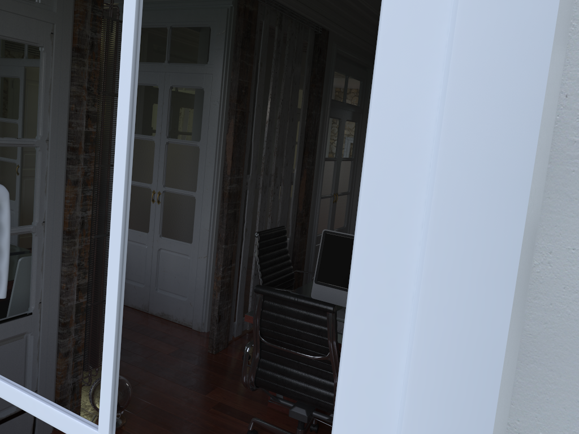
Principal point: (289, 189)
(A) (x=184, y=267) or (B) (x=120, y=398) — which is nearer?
(B) (x=120, y=398)

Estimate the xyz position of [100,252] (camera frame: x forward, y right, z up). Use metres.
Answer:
(2.85, -1.08, -0.36)

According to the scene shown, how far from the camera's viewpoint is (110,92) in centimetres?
274

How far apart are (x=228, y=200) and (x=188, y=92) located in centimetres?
111

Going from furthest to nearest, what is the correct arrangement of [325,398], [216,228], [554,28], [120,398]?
[216,228], [120,398], [325,398], [554,28]

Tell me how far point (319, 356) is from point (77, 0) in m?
2.13

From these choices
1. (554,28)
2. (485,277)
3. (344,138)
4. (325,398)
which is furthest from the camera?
(344,138)

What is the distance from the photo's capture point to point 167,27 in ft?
14.2

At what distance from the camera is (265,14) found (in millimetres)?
3929

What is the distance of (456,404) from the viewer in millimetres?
335

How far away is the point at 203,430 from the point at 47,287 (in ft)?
3.98

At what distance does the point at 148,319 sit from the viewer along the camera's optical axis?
4.45m

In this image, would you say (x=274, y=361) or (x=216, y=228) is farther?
(x=216, y=228)

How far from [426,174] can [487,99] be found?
65 mm

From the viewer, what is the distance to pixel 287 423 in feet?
10.1

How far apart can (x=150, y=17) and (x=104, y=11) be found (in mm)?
1310

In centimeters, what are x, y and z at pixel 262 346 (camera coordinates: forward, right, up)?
(255, -14, -80)

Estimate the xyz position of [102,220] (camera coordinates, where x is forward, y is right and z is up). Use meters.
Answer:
(2.83, -1.05, -0.18)

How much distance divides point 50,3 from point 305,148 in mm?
2817

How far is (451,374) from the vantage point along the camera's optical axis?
0.34 meters

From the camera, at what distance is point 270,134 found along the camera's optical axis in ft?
14.0

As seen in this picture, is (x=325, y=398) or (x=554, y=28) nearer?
(x=554, y=28)

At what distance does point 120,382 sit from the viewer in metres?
2.83
